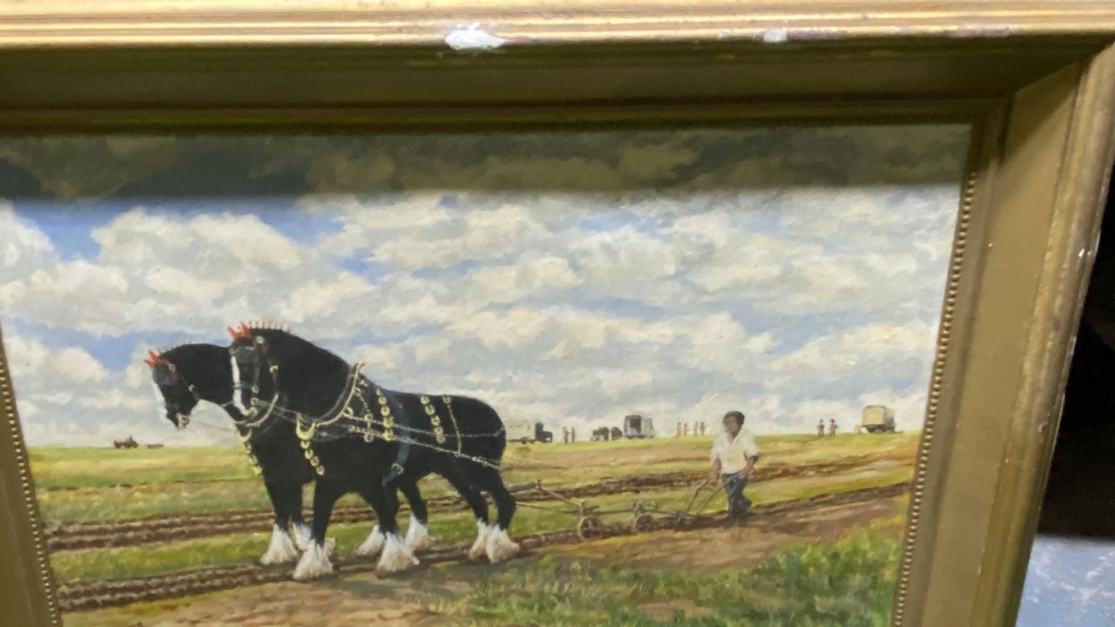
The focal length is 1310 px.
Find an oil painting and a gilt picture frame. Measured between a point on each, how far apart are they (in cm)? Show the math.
Oil painting: at (477, 404), depth: about 97.1 cm
Gilt picture frame: at (475, 362), depth: about 95.5 cm
Difference across the image: about 3.1 cm
Depth difference = 97.1 - 95.5 = 1.6 cm
Total distance = sqrt(difference across the image^2 + depth difference^2) = sqrt(3.1^2 + 1.6^2) = 3.5 cm
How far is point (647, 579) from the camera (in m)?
1.03
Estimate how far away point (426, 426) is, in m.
0.98
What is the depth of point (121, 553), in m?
1.02
